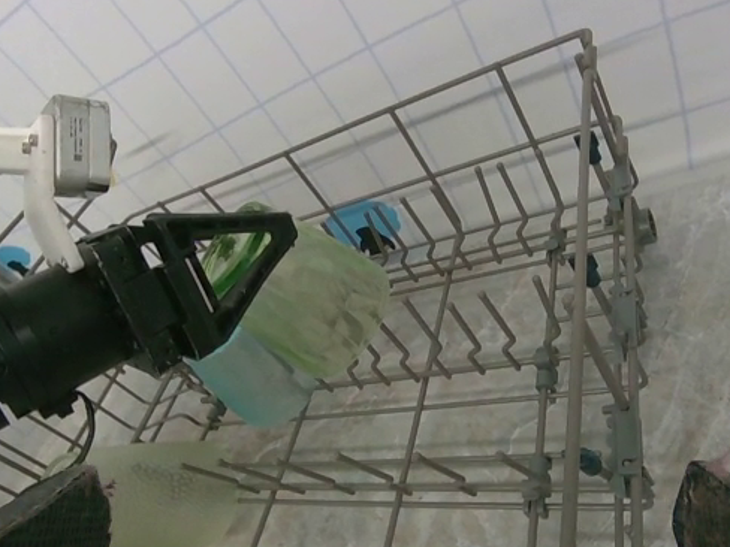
1. Find the depth of the spot at 413,407. Answer in centimetres. Number only.
44.4
2. How far back from the lens is the spot at 53,196? Answer in centimetres. Number only.
25.8
3. Compute the depth of the spot at 383,12 in camera coordinates. Answer in centimetres. Number only.
46.6
4. Which one is closer to the lens, the spot at 3,111 or the spot at 172,356, in this image?
spot at 172,356
5. Estimate depth: the spot at 159,490. Answer in centimetres. Number only.
38.9
6. Estimate the distance from the camera to the spot at 630,109. Answer in centimetres. Number only.
47.3
7. dist the spot at 413,407 to the spot at 630,109? Answer in centimetres. Number only.
29.8
